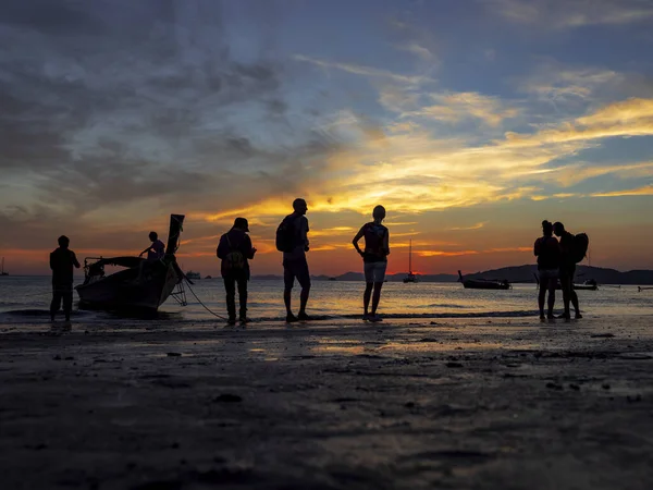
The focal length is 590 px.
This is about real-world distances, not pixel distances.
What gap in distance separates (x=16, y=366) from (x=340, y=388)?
2.85 m

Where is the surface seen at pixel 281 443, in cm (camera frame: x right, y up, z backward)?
(-18, -77, -228)

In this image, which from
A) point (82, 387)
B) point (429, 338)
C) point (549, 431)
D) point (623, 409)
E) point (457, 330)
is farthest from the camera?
point (457, 330)

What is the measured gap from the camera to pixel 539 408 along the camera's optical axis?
2.97 metres

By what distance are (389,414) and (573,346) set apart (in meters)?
4.64

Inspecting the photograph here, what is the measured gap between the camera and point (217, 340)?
7727 millimetres

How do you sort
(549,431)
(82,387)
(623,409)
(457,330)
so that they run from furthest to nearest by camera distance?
1. (457,330)
2. (82,387)
3. (623,409)
4. (549,431)

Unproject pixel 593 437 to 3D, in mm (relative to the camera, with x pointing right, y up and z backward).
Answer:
(1101, -792, -2412)

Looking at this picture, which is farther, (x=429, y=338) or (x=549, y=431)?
(x=429, y=338)

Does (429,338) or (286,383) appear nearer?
(286,383)

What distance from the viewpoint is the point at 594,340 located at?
7793 millimetres

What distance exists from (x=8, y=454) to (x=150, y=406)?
92 cm

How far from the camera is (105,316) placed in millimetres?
17547

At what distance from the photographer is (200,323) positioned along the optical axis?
12289mm

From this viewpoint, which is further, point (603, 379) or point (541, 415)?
point (603, 379)

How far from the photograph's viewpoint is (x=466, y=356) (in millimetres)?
5496

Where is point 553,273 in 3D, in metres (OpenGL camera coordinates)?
(5.29, -0.67, -13.64)

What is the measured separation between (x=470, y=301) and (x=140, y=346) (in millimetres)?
38976

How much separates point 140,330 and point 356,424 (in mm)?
8339

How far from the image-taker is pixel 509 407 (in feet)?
9.78

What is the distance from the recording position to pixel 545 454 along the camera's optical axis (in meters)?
2.14

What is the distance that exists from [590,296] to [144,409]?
62.2 m

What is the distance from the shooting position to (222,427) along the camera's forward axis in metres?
2.53
